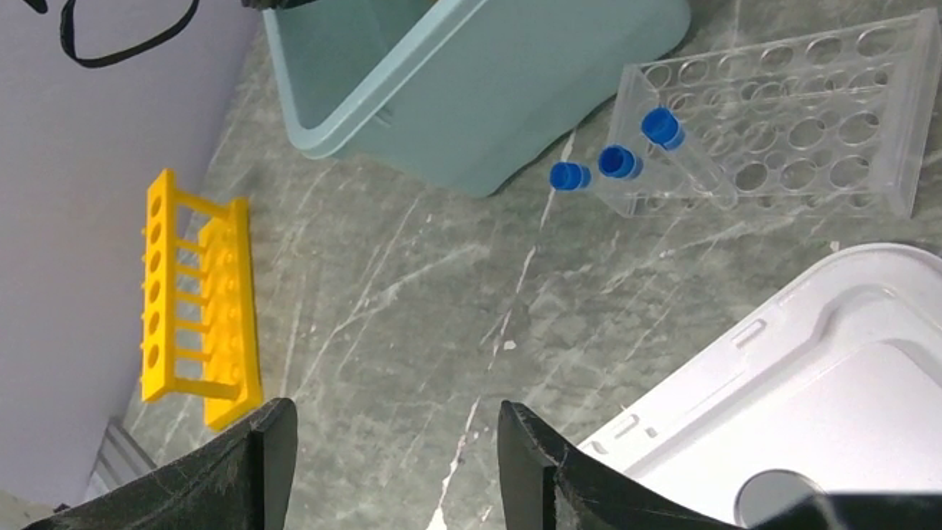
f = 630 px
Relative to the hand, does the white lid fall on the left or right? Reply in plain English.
That's right.
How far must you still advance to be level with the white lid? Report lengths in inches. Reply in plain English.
Around 2.5 inches to go.
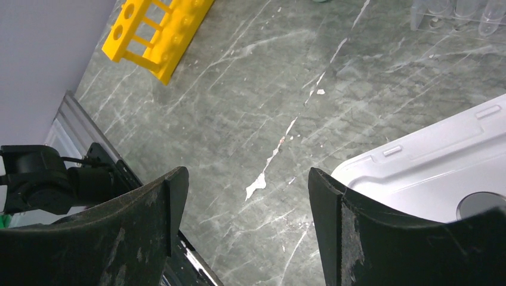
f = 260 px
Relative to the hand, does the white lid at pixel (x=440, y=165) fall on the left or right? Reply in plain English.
That's right.
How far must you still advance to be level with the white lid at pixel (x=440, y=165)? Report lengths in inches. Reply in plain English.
Around 1.5 inches to go.
